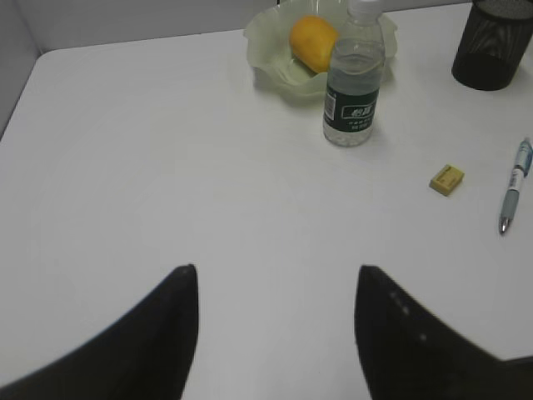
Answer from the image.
Query: Which of the yellow eraser and the blue pen sits nearer to my fingertips?
Result: the yellow eraser
Query: Check the wrist cam and decide if the hand goes up or down to aim at the bottle.
Result: up
Query: How far forward along the tool axis does the bottle sit relative to the gripper's fingertips?
Result: 33.4 centimeters
Query: Does the bottle appear on the left or right relative to the tool tip?
Result: right
